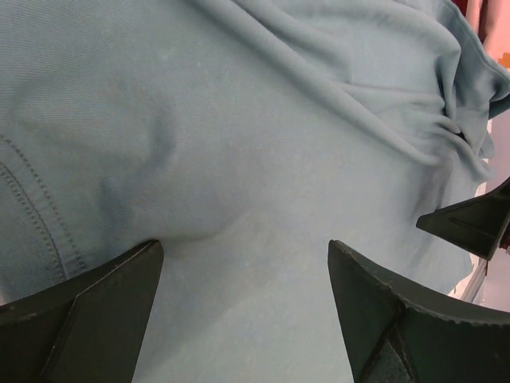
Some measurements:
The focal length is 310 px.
What's the forward offset of the cloth at pixel 245,133 from the fingertips along the tool axis?
A) 64mm B) 239mm C) 123mm D) 33mm
-> A
